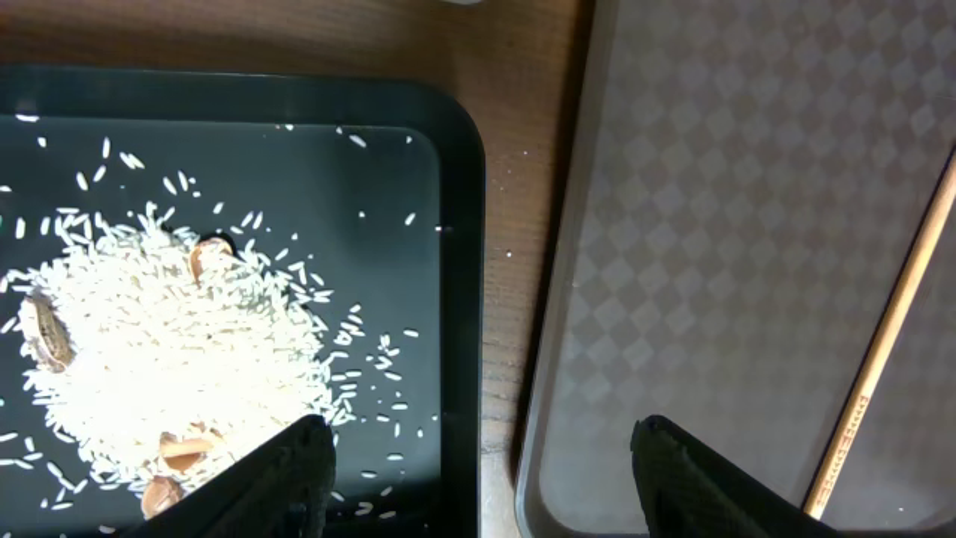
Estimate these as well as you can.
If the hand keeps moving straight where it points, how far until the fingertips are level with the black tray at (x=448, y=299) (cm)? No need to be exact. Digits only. 10
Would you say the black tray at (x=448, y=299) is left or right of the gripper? left
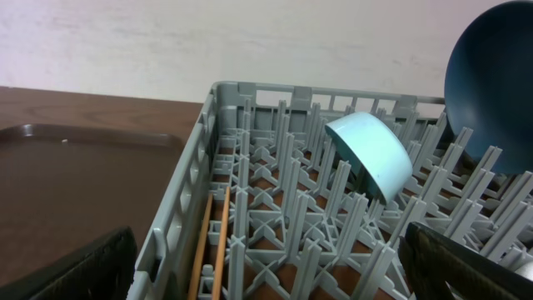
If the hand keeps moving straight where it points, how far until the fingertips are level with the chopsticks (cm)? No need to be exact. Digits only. 14
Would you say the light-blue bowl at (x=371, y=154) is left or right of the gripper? right
